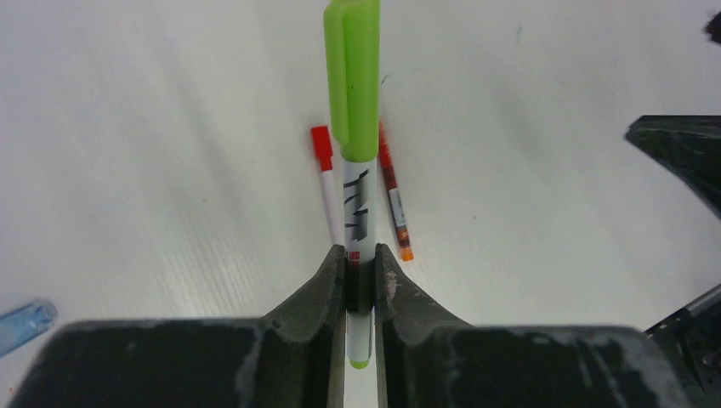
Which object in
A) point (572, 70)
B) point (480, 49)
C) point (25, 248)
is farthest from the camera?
point (572, 70)

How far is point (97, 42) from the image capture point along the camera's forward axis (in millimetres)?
248

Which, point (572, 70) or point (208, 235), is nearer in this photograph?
point (208, 235)

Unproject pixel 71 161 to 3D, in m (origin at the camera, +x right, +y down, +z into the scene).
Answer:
(-0.197, -0.029, 0.243)

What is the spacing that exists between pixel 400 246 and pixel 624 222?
0.746 feet

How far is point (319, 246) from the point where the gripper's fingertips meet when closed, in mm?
135

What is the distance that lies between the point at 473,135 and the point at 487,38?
0.285ft

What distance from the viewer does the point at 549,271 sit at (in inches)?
12.84

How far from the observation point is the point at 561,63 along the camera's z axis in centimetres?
33.4

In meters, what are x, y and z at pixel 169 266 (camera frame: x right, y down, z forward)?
(-0.137, 0.043, 0.255)

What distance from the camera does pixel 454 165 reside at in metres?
0.307

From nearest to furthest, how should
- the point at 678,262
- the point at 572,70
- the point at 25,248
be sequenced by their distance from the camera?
the point at 25,248 → the point at 572,70 → the point at 678,262

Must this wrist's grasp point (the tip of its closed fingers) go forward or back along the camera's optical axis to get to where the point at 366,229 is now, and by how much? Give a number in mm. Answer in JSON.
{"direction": "back", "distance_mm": 37}

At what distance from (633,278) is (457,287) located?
0.607 ft

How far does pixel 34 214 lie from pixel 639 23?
1.747 ft

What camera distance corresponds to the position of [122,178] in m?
0.249

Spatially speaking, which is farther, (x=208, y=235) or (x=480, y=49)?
(x=480, y=49)

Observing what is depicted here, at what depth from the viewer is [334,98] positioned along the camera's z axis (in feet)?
0.299

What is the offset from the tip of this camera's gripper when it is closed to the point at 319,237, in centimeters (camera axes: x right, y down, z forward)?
(-3.4, 0.6, 13.0)

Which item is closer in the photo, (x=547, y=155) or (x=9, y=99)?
(x=9, y=99)

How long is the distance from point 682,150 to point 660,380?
15.0 centimetres

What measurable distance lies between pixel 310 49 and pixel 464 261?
210 mm

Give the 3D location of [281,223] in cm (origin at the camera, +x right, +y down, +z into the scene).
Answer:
(-6.3, 1.4, 27.3)

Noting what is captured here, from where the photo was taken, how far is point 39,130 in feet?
0.784

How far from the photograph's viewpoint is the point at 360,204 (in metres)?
0.106

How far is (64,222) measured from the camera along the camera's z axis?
0.241 m

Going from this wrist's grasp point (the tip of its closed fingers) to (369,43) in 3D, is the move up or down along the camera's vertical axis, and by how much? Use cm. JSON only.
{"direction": "up", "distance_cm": 5.6}
